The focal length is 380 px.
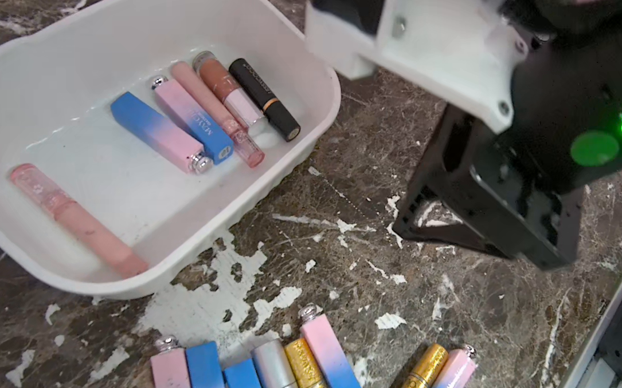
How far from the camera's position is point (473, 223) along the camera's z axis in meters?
0.152

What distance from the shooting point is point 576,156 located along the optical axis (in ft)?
0.433

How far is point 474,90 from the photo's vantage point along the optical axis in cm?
14.5

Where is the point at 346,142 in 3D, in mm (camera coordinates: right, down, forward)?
(38, -46, 388)

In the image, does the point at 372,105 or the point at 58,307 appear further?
the point at 372,105

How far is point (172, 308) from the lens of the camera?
0.966 feet

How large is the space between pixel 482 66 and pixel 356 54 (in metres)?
0.051

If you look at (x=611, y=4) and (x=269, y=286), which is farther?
(x=269, y=286)

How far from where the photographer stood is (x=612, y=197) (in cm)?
43.2

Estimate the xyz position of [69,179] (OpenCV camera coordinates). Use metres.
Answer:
(-0.174, -0.007, 0.321)

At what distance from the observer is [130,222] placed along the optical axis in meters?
0.315

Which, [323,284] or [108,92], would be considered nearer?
[323,284]

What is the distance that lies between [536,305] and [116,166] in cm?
39.4

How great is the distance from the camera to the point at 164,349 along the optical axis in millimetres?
268

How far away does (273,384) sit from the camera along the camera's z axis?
261mm

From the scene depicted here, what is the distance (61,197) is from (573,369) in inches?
17.94

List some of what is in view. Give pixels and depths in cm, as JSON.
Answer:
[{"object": "white storage box", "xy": [17, 47], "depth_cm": 28.6}]

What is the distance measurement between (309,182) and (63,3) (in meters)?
0.252
